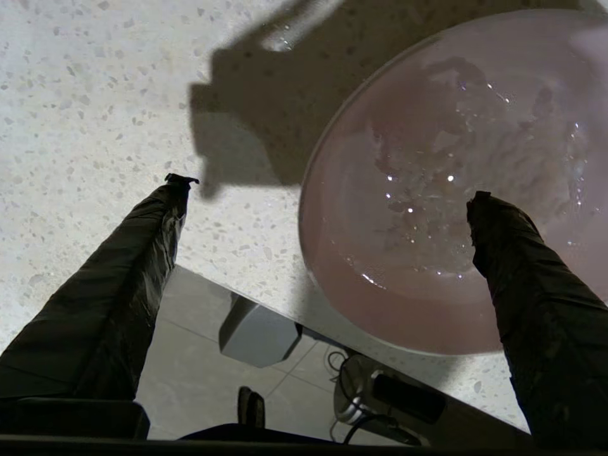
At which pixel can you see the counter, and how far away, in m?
(36, 126), 0.166 m

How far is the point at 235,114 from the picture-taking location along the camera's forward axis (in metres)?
0.163

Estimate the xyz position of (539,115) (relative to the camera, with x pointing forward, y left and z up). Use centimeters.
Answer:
(15.9, -8.8, 4.2)

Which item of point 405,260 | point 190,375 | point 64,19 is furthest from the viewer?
point 190,375

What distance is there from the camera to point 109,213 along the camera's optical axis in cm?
18.7

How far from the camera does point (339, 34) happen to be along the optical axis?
14.8 centimetres

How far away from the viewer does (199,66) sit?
6.01 inches

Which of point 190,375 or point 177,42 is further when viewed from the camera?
point 190,375

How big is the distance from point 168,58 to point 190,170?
45 millimetres

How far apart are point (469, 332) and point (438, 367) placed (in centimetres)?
7.7

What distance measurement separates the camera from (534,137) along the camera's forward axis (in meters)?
0.163

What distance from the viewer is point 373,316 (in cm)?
16.6

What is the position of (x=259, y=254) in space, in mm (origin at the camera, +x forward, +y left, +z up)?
(198, 21, -13)

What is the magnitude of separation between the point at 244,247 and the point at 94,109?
0.282ft

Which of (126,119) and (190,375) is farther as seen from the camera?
(190,375)

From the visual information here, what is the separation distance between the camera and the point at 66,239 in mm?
195

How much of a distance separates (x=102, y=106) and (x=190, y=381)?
152.6 cm

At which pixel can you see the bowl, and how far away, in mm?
(499,177), 172 mm

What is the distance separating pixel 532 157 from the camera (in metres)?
0.167
